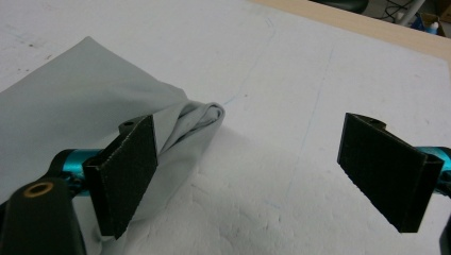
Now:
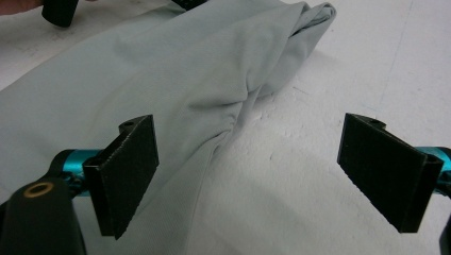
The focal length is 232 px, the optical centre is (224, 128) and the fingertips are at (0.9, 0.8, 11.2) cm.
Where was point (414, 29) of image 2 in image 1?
[331, 86]
